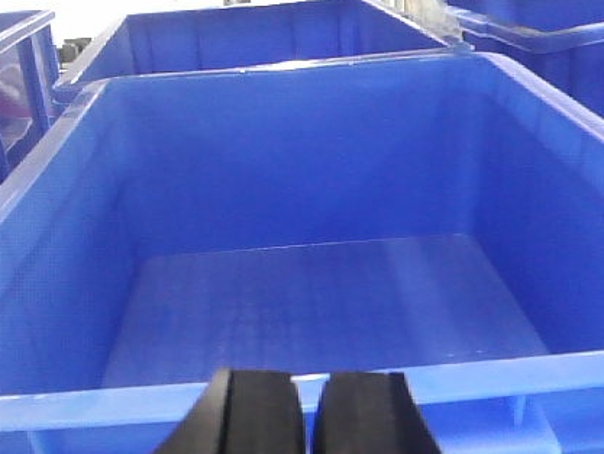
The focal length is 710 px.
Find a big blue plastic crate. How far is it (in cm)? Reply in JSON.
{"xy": [342, 26], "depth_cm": 94.8}
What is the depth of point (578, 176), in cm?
39.6
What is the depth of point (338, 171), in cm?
60.9
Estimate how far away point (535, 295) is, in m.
0.484
